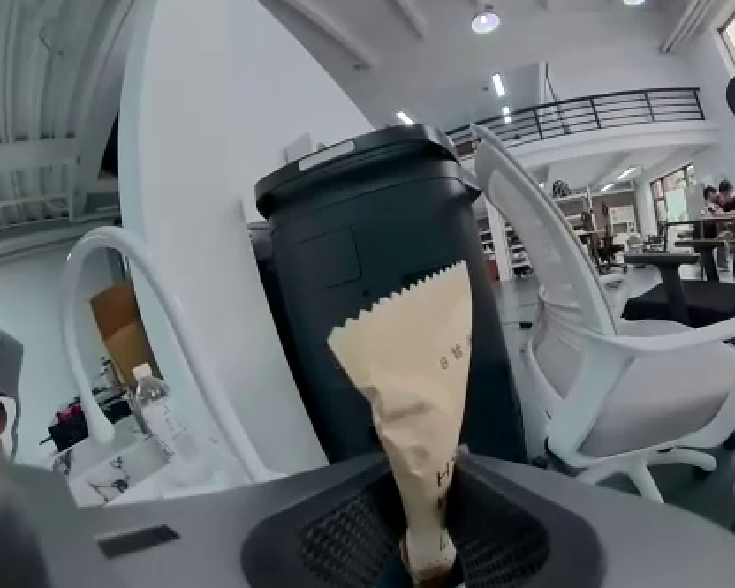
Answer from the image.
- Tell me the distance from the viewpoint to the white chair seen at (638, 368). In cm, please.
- 23.9 cm.
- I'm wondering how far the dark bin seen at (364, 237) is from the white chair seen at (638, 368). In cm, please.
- 55.6 cm.
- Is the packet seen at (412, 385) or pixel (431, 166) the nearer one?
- The packet seen at (412, 385).
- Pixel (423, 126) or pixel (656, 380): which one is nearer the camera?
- Pixel (656, 380).
